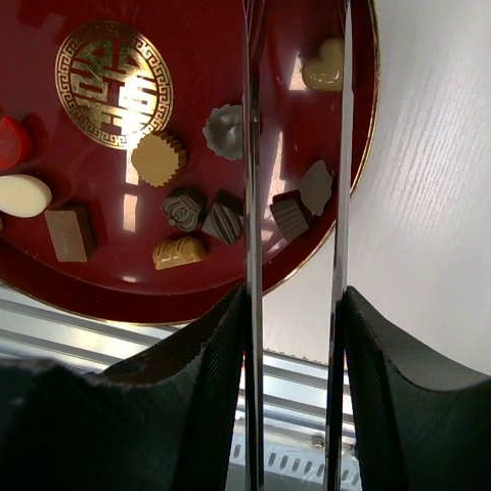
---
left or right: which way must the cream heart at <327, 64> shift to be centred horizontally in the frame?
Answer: Left.
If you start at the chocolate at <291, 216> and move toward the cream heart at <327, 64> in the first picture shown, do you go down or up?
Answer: Up.
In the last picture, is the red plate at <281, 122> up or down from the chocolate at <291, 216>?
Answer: Up.
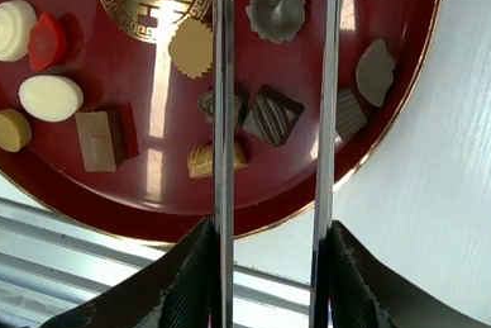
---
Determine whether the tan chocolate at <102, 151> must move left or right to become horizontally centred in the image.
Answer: Right.
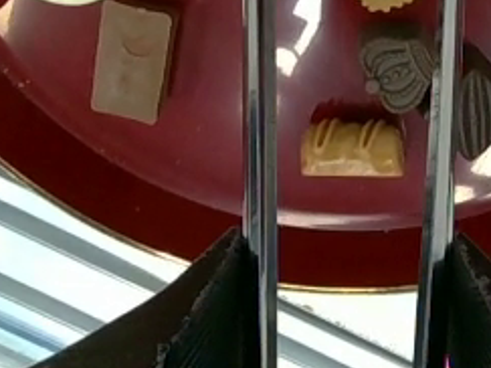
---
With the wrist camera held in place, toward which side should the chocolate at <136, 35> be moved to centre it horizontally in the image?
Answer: Right.
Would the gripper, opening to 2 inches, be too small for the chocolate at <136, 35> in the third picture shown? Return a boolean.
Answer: False
